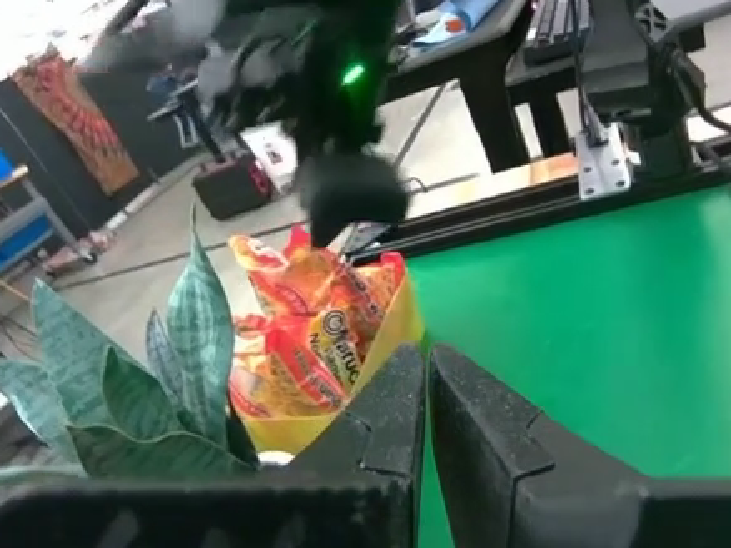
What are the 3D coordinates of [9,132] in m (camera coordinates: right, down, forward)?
(-3.209, -1.277, 4.874)

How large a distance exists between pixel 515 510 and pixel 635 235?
20.11 inches

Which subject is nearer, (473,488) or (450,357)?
(473,488)

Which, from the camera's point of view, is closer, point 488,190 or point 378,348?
point 378,348

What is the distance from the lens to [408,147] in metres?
3.726

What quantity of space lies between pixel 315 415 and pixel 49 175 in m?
5.616

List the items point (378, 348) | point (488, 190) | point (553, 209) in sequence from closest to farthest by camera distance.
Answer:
point (378, 348) < point (553, 209) < point (488, 190)

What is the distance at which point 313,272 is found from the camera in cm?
43.8

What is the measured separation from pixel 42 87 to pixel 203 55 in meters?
5.833

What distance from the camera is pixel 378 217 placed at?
31.7 cm

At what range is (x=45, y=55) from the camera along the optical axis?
5.020 m

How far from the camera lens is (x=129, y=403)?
24.8cm

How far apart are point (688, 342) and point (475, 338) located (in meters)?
0.168

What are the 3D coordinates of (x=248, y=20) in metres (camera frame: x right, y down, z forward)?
(-0.057, -0.124, 0.264)

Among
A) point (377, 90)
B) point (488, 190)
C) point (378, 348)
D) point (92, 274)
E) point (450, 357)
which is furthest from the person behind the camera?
point (92, 274)

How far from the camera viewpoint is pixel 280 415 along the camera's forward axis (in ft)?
1.289

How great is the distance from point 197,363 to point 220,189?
13.167 feet

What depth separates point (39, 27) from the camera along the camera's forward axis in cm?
495.6

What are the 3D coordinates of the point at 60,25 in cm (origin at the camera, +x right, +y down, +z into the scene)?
(-285.2, -232.6, 505.1)

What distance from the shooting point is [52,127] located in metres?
5.142

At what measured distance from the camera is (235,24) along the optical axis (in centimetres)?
26.3

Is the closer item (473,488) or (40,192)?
(473,488)

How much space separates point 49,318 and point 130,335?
3.120m
